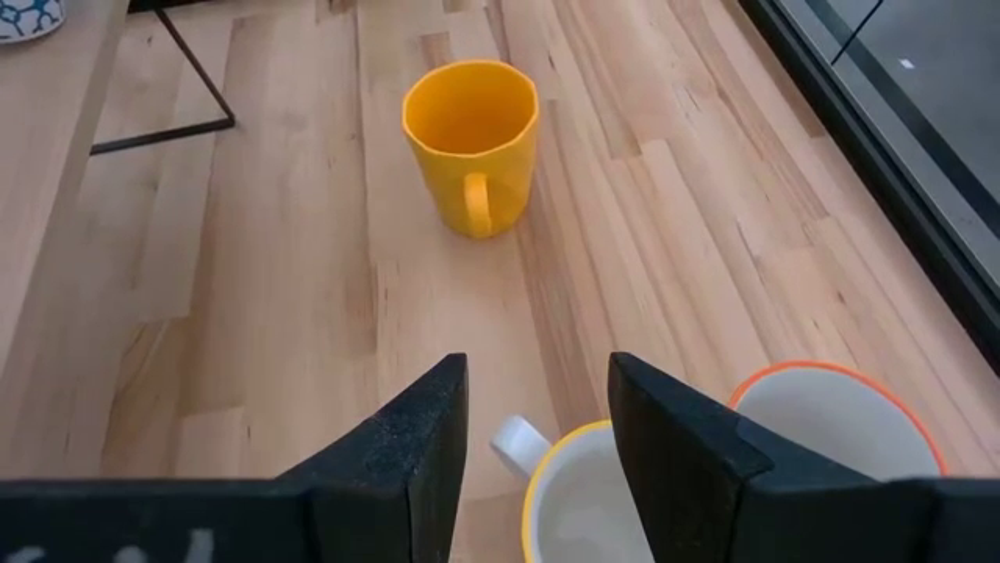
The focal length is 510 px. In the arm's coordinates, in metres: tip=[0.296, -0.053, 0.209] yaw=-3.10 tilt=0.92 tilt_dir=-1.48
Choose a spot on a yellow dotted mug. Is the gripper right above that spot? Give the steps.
Yellow dotted mug: at (471, 103)
Where the gripper would land: (547, 476)
Error right in the image ≈ -0.042 m
Error up in the image ≈ 0.258 m
Image right, in the arm's axes = (cos(yaw), sin(yaw)) = (cos(-3.10), sin(-3.10)) = (-0.999, -0.042)
Image up, in the arm's axes = (-sin(yaw), cos(yaw)) = (0.042, -0.999)
Move = error right × image right + error up × image up = -0.042 × (-0.999, -0.042) + 0.258 × (0.042, -0.999) = (0.053, -0.256) m
Target = tip + move = (0.296, -0.053) + (0.053, -0.256) = (0.349, -0.309) m
Length of the move = √(0.053² + (-0.256)²) = 0.261 m
Lined up (within 0.02 m)? 0.261 ≥ 0.02, so no
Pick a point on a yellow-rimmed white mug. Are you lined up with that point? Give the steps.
Yellow-rimmed white mug: at (582, 526)
Where the gripper would land: (547, 476)
Error right in the image ≈ 0.017 m
Error up in the image ≈ -0.012 m
Image right, in the arm's axes = (cos(yaw), sin(yaw)) = (cos(-3.10), sin(-3.10)) = (-0.999, -0.042)
Image up, in the arm's axes = (-sin(yaw), cos(yaw)) = (0.042, -0.999)
Move = error right × image right + error up × image up = 0.017 × (-0.999, -0.042) + (-0.012) × (0.042, -0.999) = (-0.017, 0.011) m
Target = tip + move = (0.296, -0.053) + (-0.017, 0.011) = (0.279, -0.042) m
Length of the move = √((-0.017)² + 0.011²) = 0.02025 m
Lined up (within 0.02 m)? 0.02025 ≥ 0.02, so no
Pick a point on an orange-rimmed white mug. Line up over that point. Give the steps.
Orange-rimmed white mug: at (814, 401)
Where the gripper would land: (547, 476)
Error right in the image ≈ 0.121 m
Error up in the image ≈ 0.032 m
Image right, in the arm's axes = (cos(yaw), sin(yaw)) = (cos(-3.10), sin(-3.10)) = (-0.999, -0.042)
Image up, in the arm's axes = (-sin(yaw), cos(yaw)) = (0.042, -0.999)
Move = error right × image right + error up × image up = 0.121 × (-0.999, -0.042) + 0.032 × (0.042, -0.999) = (-0.120, -0.037) m
Target = tip + move = (0.296, -0.053) + (-0.120, -0.037) = (0.176, -0.090) m
Length of the move = √((-0.120)² + (-0.037)²) = 0.126 m
Lined up already (within 0.02 m)? 0.126 ≥ 0.02, so no
